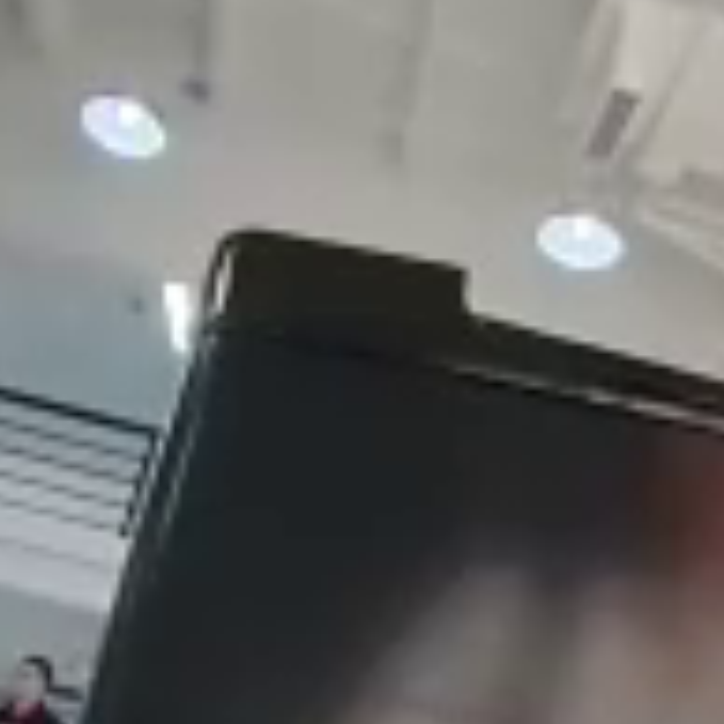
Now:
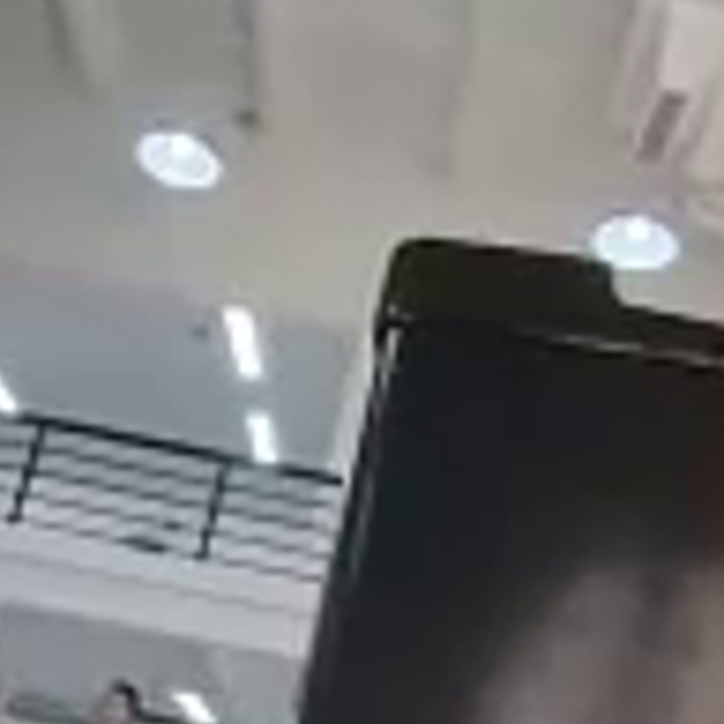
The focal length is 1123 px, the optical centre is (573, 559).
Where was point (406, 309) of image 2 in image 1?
[247, 317]
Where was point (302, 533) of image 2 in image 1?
hidden
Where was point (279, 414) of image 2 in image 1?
hidden
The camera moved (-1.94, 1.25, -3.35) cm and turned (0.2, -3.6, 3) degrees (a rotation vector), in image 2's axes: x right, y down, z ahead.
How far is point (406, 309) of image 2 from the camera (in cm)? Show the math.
Match in image 1: (247, 317)
Lens distortion: too large to triangulate
Depth by eye ~ 30.4 cm
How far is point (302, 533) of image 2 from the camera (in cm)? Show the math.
Match in image 1: hidden, so can't triangulate
Depth by eye ~ 559.9 cm
